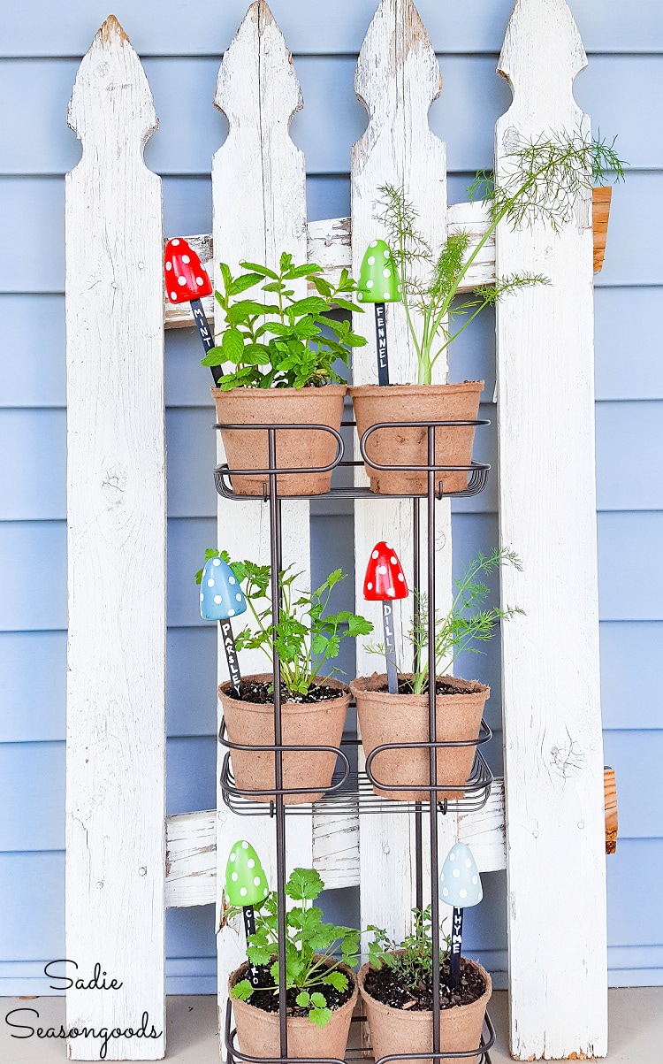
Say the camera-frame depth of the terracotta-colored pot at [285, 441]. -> 1.115 m.
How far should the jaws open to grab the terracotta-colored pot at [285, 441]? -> 0.096 m
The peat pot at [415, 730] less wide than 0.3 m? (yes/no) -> yes
